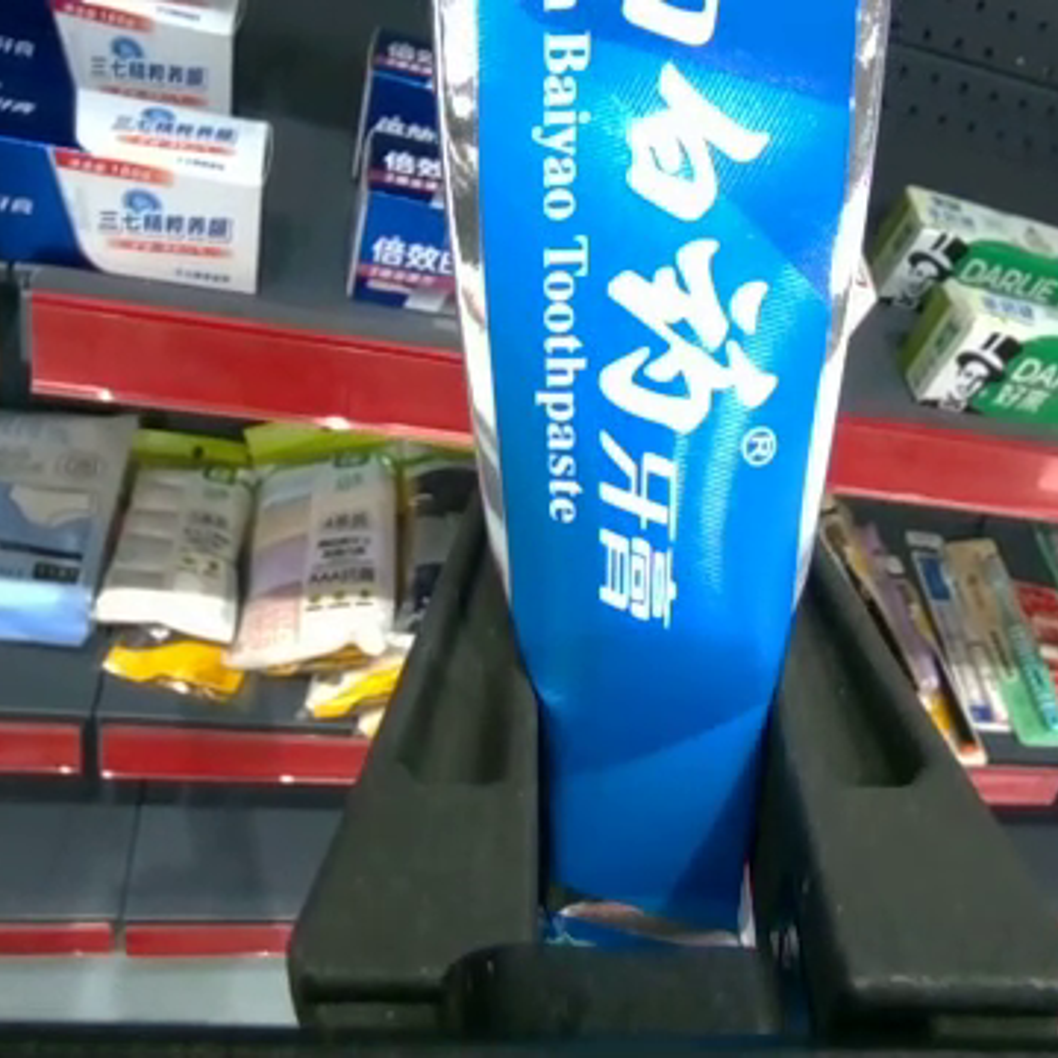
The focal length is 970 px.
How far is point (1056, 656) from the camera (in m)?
0.97
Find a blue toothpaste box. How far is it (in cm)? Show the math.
Pixel: (404, 277)
Opposite edges: (402, 133), (402, 307)
Apparent size = 307 - 133 = 174 px
Actual size ≈ 6.9 cm
Depth = focal length · actual size / apparent size = 970 · 6.9 / 174 = 38.5 cm
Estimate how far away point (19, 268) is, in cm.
37.5
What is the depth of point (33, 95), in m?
0.35
